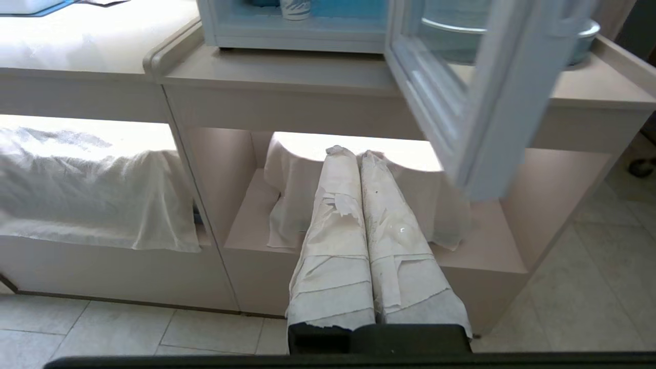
Which of these two is further from the camera: the fridge at column 286, row 36, the spot at pixel column 205, row 350?
The spot at pixel column 205, row 350.
Along the viewing direction, how far away is the spot at pixel column 136, row 105? Spell it out.
Six hundred seventeen millimetres.
How far does the camera sit from the spot at pixel column 146, row 275? Spell it out.
One thousand forty-four millimetres.
What's the depth to the spot at pixel column 429, row 167? Spell it out.
Seven hundred seventy-nine millimetres.
how far away is the spot at pixel column 104, row 320 from the camera in this shot
Spell it out.
One thousand one hundred fifty-four millimetres.
please estimate depth for the spot at pixel column 499, row 267
Spell it out.
Eight hundred seventy-two millimetres.
